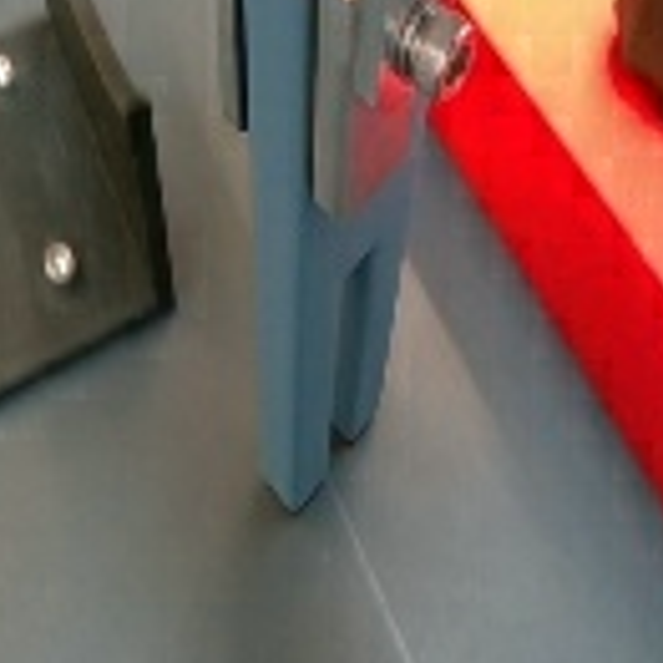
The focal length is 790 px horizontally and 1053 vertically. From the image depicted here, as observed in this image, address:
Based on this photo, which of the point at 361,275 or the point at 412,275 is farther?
the point at 412,275

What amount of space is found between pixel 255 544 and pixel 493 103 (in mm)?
132

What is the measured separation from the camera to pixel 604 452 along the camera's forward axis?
25.5cm

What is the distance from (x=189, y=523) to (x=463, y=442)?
0.285 feet

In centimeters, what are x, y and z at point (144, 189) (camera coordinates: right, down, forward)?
(-5.3, -3.0, 22.1)

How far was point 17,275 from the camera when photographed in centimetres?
25.8

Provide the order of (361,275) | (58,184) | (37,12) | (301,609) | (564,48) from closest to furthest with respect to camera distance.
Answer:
(361,275) < (301,609) < (564,48) < (58,184) < (37,12)

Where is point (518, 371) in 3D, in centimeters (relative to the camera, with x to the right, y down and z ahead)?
(6.1, 1.0, 26.4)

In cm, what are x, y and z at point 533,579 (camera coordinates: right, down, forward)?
(5.8, 5.4, 23.7)

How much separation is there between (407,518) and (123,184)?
0.12 m

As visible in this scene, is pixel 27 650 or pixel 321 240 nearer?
pixel 321 240

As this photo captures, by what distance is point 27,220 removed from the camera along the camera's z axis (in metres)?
0.27

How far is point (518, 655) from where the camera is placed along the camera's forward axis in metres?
0.23

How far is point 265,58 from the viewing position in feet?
0.45

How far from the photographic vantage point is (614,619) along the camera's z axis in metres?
0.23

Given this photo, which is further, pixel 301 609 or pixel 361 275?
pixel 301 609

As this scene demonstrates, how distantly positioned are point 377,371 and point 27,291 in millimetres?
117

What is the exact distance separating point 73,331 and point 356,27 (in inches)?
6.33

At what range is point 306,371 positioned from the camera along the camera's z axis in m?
0.20

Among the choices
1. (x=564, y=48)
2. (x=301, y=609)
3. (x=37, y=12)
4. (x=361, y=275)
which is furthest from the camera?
(x=37, y=12)

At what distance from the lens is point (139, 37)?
316 millimetres

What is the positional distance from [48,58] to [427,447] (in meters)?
0.18

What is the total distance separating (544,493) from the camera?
24.7 centimetres
